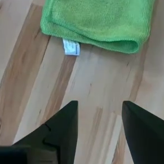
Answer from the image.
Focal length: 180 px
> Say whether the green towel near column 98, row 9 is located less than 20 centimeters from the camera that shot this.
Nope.
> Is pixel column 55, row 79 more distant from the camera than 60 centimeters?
Nope.
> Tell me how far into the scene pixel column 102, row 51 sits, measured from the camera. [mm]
It's 264 millimeters away.
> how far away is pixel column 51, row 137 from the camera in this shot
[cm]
6.3 centimeters.
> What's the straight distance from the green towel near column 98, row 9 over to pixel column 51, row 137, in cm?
Approximately 24.7 centimeters.
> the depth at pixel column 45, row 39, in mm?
It's about 262 millimeters away.
